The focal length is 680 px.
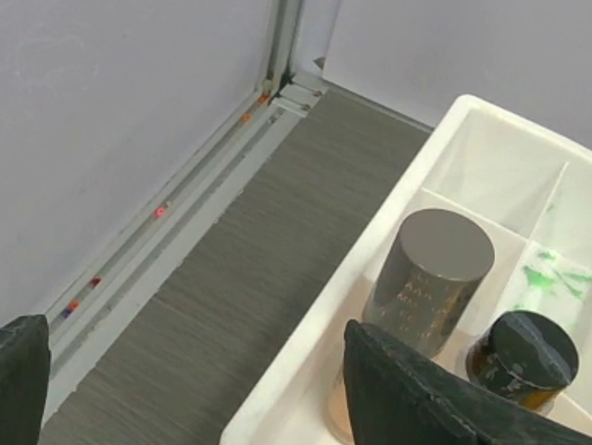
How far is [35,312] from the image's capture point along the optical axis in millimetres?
559

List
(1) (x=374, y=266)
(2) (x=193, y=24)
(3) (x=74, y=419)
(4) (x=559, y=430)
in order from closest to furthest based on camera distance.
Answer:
(4) (x=559, y=430), (1) (x=374, y=266), (3) (x=74, y=419), (2) (x=193, y=24)

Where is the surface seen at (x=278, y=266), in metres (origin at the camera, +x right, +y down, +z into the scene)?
(-0.017, 0.039, 0.602)

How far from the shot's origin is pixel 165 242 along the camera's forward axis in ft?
2.049

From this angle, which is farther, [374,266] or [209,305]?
[209,305]

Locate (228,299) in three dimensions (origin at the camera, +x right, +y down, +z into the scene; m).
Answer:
(-0.058, 0.065, 0.569)

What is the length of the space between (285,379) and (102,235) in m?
0.420

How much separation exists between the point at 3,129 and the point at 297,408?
270 mm

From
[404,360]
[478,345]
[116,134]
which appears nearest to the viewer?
[404,360]

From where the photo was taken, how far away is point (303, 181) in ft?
2.216

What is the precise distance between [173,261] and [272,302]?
0.095 m

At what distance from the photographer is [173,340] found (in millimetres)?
534

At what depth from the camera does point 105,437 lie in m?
0.471

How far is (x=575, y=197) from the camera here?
1.179ft

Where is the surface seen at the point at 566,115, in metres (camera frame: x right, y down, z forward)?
(0.260, -0.103, 0.708)

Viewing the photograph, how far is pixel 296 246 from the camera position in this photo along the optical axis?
0.619 meters

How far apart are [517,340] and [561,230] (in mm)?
161

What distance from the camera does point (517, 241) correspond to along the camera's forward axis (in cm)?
31.2

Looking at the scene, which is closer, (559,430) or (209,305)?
(559,430)

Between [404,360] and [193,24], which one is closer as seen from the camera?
[404,360]

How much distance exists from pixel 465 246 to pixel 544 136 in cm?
15.8

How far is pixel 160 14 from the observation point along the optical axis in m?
0.537

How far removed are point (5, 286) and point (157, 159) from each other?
208 mm
